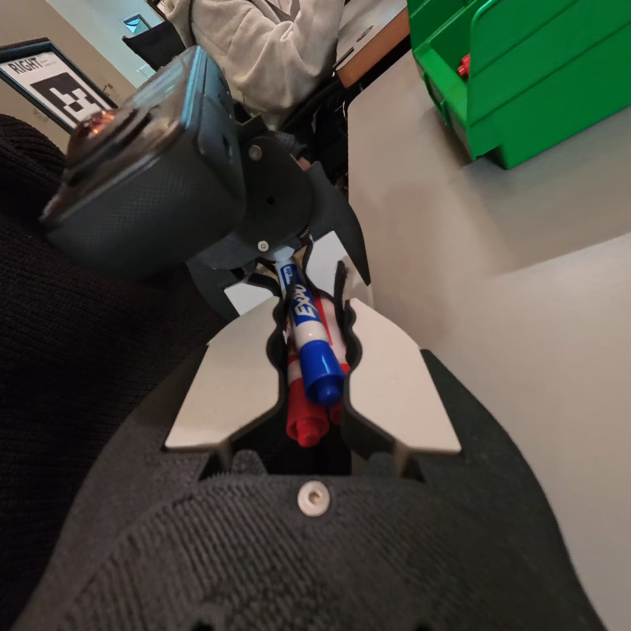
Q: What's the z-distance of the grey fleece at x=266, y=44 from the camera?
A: 63.1 cm, roughly.
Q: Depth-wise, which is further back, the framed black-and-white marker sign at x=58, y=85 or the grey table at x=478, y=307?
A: the framed black-and-white marker sign
